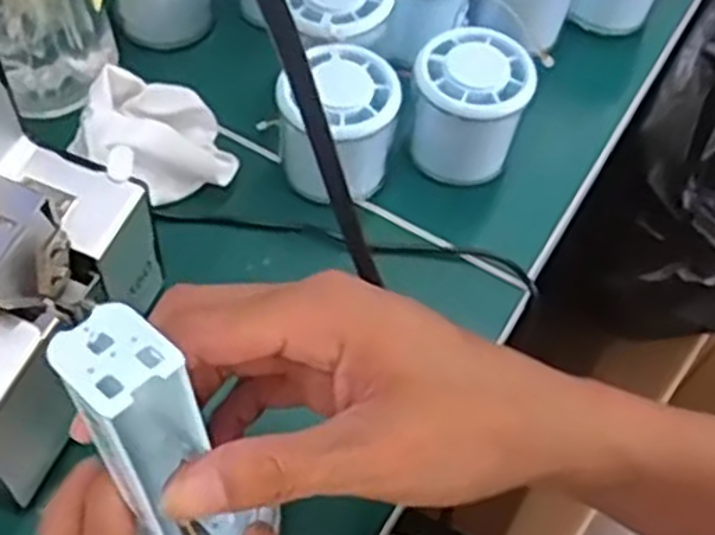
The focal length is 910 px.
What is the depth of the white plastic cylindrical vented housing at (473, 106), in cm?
44.8
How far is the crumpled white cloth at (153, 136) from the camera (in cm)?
44.7
